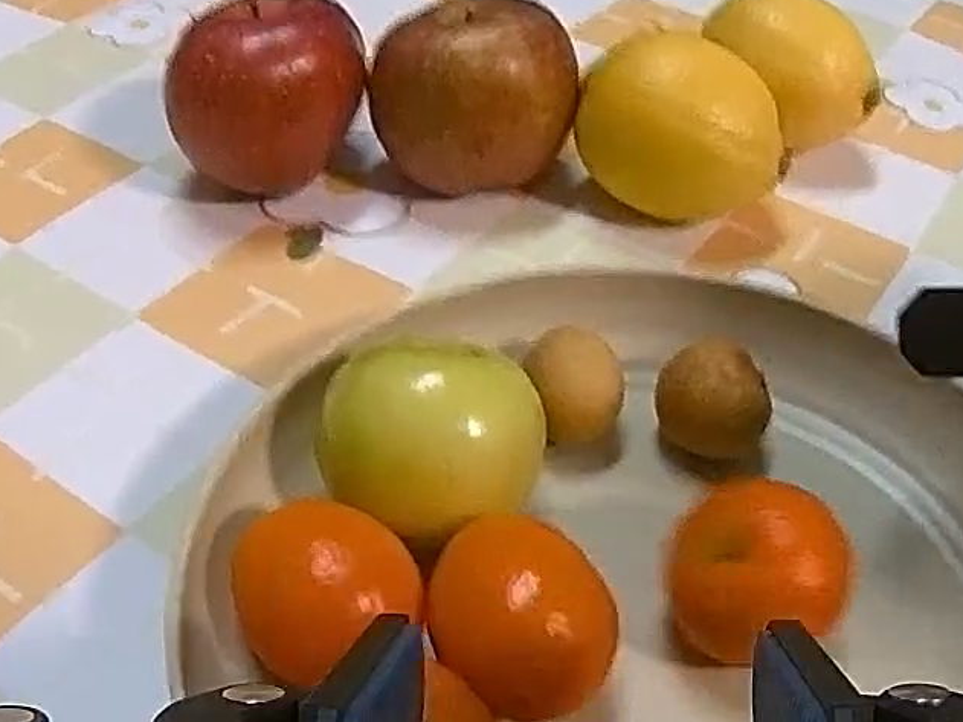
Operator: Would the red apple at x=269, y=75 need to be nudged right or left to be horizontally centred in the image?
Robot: Right.
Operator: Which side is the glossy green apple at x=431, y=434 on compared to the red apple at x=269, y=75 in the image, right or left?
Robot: Right.
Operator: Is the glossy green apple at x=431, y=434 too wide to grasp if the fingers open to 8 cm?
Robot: No.
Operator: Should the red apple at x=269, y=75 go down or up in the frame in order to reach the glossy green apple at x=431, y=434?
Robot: Down.
